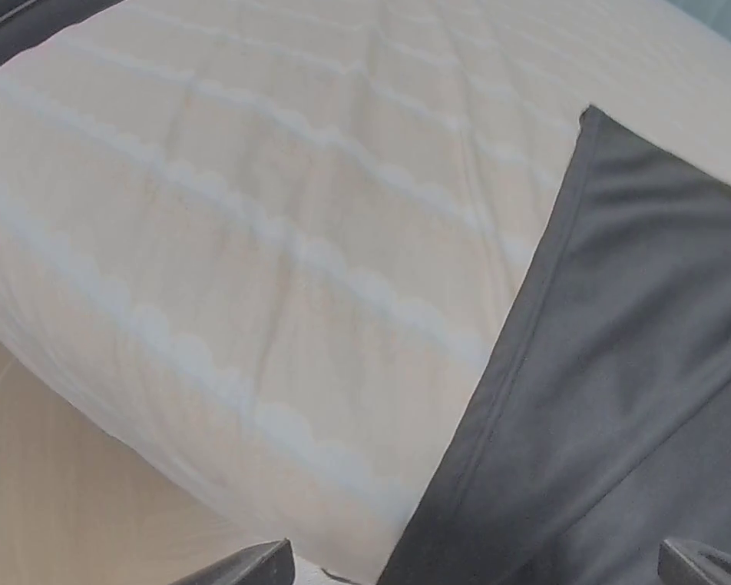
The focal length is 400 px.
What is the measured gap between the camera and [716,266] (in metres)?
0.22

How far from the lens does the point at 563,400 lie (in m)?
0.16

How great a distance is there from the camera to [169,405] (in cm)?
17.8

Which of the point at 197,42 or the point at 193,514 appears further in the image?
the point at 193,514

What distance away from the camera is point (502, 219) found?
0.23 meters

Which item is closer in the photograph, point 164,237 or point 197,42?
point 164,237

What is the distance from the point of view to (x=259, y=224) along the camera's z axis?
21.5cm

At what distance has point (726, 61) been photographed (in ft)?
1.88

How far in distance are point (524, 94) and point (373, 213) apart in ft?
0.67

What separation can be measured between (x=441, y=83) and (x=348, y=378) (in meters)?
0.26

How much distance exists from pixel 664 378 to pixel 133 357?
0.27 meters

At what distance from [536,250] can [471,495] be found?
0.454ft

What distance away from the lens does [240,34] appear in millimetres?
343

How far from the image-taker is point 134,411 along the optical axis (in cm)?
19.3

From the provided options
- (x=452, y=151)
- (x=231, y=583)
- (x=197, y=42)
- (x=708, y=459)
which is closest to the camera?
(x=231, y=583)

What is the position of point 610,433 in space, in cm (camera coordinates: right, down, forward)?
(11.3, 6.5, 15.5)

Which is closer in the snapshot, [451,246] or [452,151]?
[451,246]

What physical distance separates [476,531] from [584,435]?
0.07 m

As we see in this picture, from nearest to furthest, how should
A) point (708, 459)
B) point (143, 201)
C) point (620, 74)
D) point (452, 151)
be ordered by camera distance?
point (708, 459) → point (143, 201) → point (452, 151) → point (620, 74)

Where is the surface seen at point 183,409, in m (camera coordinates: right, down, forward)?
(-0.085, 0.050, 0.176)

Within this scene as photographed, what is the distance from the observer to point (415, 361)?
0.18 m

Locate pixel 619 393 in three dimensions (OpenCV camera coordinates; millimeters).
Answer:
(125, 48, 166)

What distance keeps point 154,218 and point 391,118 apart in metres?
0.16
